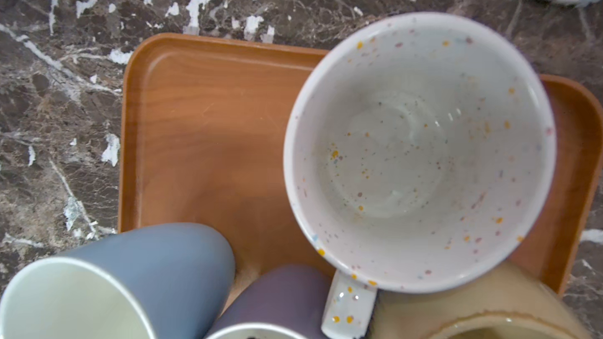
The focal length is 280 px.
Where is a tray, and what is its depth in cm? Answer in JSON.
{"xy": [211, 92], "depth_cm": 20.4}
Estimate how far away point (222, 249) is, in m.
0.199
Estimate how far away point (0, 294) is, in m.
0.270
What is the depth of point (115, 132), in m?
0.225
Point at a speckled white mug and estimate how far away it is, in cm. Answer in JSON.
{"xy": [420, 137], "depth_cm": 17.7}
